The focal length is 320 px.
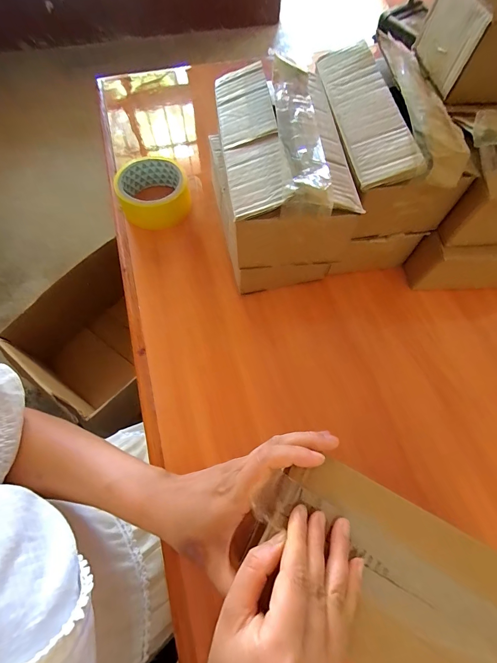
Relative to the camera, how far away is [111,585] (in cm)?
31.4

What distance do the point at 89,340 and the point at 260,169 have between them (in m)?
1.072

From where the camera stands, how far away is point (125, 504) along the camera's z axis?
269 mm

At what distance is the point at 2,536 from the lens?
0.203m

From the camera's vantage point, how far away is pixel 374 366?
384mm

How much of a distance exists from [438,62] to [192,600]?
62.2 cm

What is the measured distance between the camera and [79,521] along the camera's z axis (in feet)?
1.121

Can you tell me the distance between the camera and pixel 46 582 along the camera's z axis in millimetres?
205

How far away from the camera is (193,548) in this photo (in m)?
0.242

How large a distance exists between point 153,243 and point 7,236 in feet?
4.686

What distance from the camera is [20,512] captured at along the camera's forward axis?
23.4 cm

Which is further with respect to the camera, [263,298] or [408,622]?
[263,298]

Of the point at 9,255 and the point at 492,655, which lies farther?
the point at 9,255

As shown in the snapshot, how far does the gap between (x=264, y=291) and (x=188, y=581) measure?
33.6cm

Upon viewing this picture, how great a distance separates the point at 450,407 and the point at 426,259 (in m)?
0.176

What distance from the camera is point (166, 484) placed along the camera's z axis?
276 mm

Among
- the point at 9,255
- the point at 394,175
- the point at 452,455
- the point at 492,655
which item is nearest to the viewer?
the point at 492,655

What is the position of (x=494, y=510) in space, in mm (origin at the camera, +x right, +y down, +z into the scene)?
(244, 178, 315)

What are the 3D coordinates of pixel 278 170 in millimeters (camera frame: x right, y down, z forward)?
(26, -139, 275)

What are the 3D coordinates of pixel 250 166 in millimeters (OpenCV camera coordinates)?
(2, -149, 286)

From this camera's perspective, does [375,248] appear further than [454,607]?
Yes

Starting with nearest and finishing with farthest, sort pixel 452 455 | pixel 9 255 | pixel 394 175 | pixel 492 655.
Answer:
pixel 492 655
pixel 394 175
pixel 452 455
pixel 9 255

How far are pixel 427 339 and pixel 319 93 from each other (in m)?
0.310
